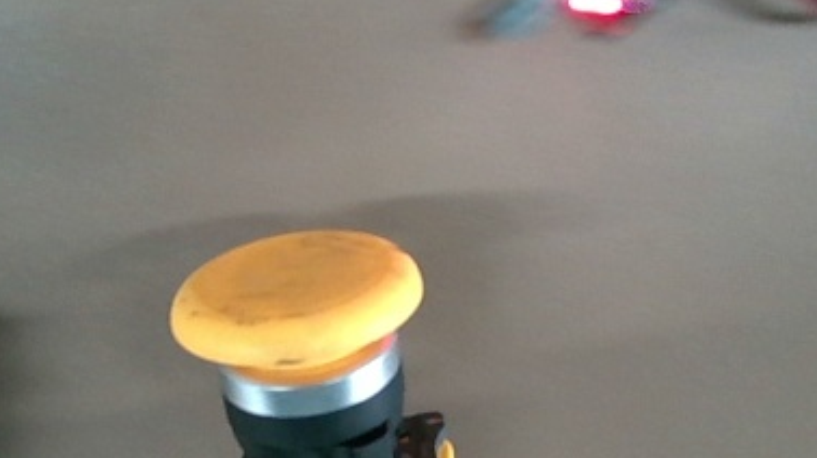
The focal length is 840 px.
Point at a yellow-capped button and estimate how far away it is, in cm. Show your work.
Pixel: (297, 307)
Opposite edges: (171, 307), (416, 307)
Apparent size = 416 - 171 = 245 px
True size ≈ 3.7 cm
Distance = focal length * true size / apparent size = 840 * 3.7 / 245 = 12.7 cm
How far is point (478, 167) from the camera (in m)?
0.166
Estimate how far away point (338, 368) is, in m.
0.124
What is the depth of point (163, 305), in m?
0.173
